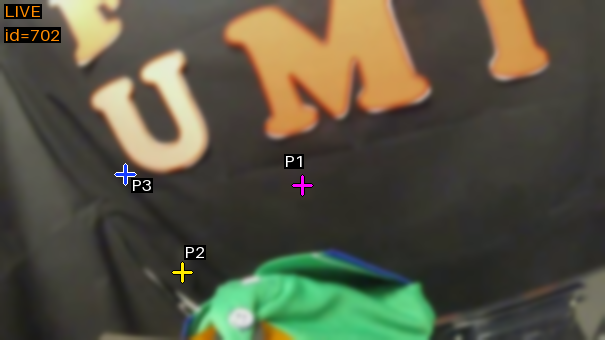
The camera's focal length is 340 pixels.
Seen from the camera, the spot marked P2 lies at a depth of 94 cm.
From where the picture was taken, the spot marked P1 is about 80 cm away.
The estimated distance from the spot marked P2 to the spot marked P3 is 39 cm.
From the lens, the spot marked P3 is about 83 cm away.
